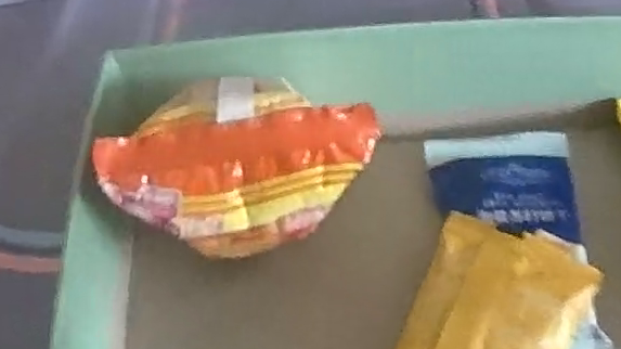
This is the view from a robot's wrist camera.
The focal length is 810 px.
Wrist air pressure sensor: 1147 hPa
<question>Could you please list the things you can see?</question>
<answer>I can see a pale green box, a crumpled orange and yellow packet, a dark blue packet, a golden-yellow packet and a dark surface beneath the box.</answer>
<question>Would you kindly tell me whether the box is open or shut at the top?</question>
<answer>The box is open at the top.</answer>
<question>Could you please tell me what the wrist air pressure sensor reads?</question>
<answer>It reads 1147 hPa.</answer>
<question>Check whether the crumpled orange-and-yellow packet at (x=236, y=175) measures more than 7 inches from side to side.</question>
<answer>No</answer>
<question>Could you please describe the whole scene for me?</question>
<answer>A shallow box with pale green sides and a brownish-grey base holds several wrapped packets. A crumpled orange and yellow packet lies on the left, while a dark blue packet and a golden-yellow one overlap on the right. The box rests on a dark surface, and the picture is a little blurry.</answer>
